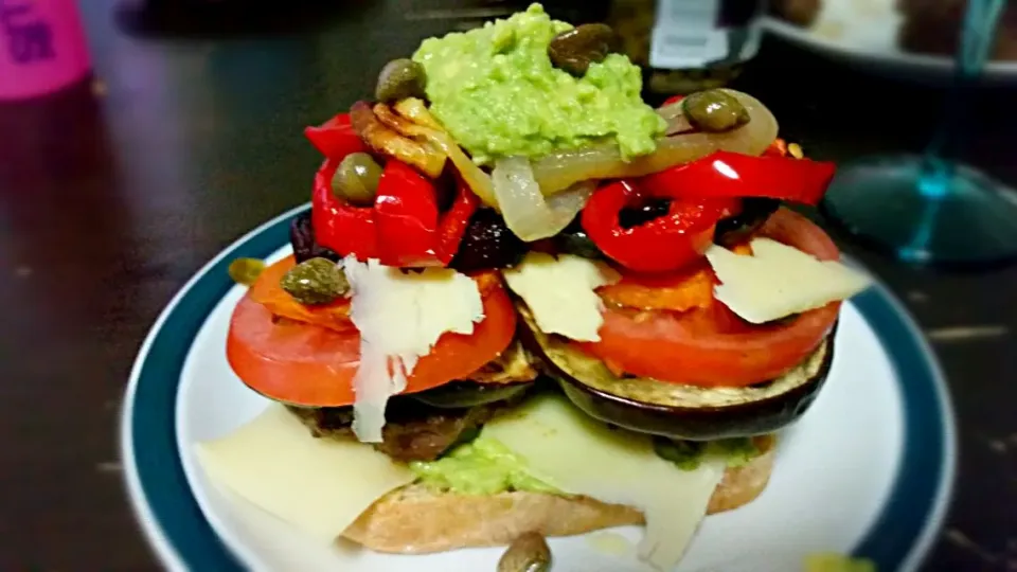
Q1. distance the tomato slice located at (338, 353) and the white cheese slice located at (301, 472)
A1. Approx. 0.038 m

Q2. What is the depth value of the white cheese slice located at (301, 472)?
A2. Approx. 0.342 m

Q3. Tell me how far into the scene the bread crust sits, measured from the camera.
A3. Approx. 0.343 m

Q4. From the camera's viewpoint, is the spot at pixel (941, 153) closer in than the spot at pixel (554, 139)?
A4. Nope

